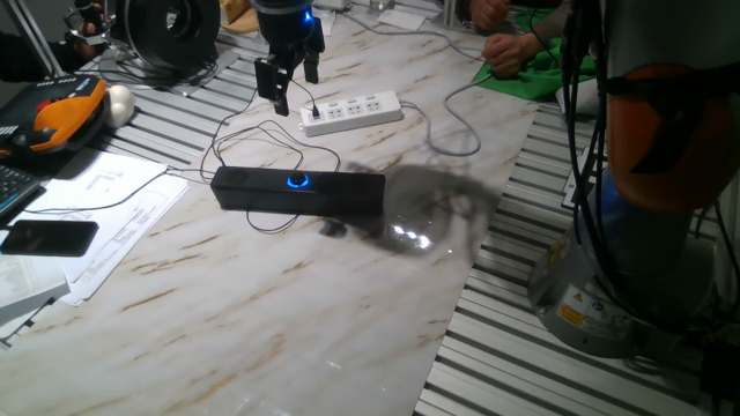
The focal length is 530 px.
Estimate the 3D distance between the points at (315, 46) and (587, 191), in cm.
46.2
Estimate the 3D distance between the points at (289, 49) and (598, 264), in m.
0.511
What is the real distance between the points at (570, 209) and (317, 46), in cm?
45.4
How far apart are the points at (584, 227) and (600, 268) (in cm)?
5.7
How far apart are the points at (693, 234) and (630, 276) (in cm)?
9.2
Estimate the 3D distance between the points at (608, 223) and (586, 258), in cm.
5.3
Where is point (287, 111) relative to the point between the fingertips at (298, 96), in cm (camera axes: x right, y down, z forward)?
-1.2, 3.1, -3.8
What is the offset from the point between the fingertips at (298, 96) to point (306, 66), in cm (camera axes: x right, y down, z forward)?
1.2, -4.9, 0.7
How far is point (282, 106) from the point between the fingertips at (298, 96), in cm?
5.5
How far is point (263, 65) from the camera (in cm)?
73.1
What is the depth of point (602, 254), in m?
0.675
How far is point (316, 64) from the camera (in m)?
0.839
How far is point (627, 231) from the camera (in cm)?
66.4
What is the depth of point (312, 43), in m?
0.846
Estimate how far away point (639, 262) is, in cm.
65.9
